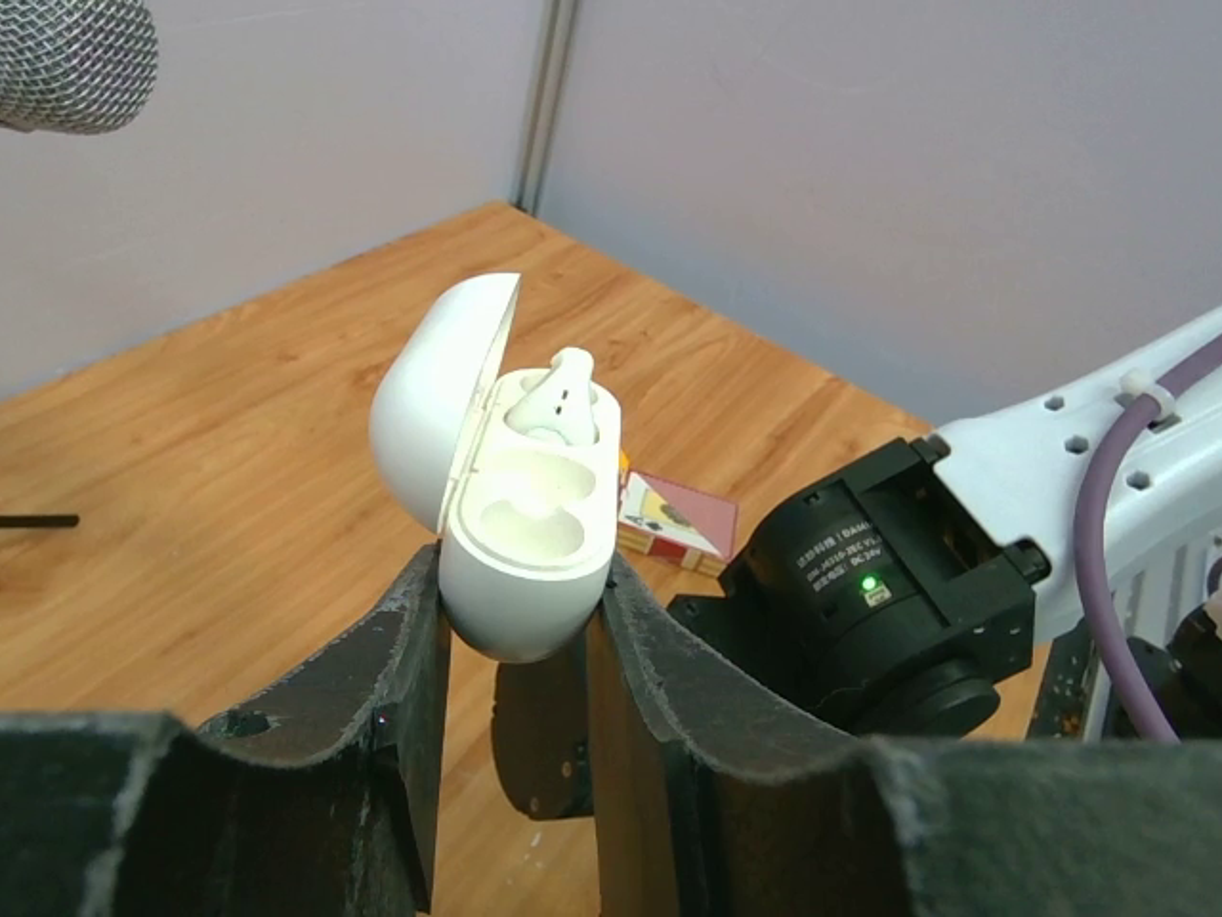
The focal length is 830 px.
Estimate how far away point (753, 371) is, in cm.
81.6
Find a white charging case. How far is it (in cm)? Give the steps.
Position in the image: (512, 495)
Endpoints: (436, 305), (585, 620)
Size in the image = √((585 − 436)² + (620 − 305)²) = 348 px
True size ≈ 5.2 cm
Depth = focal length × true size ÷ size in the image = 830 × 5.2 ÷ 348 = 12.4 cm
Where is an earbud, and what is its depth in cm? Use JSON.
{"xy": [552, 415], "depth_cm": 13.0}
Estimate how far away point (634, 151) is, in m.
0.920
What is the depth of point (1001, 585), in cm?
22.8
